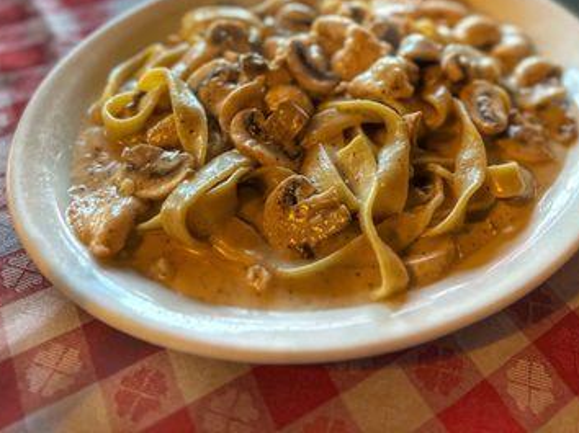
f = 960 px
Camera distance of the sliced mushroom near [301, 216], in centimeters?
Its depth is about 41.1 centimeters.

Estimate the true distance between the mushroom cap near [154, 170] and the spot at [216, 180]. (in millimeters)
About 33 millimeters.

